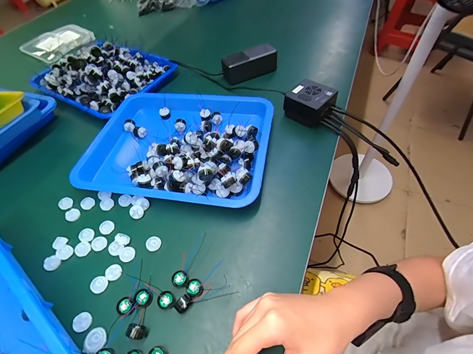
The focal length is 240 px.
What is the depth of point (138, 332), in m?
0.28
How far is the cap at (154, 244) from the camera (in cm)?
36.0
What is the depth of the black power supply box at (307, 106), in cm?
49.0
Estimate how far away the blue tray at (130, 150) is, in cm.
46.1
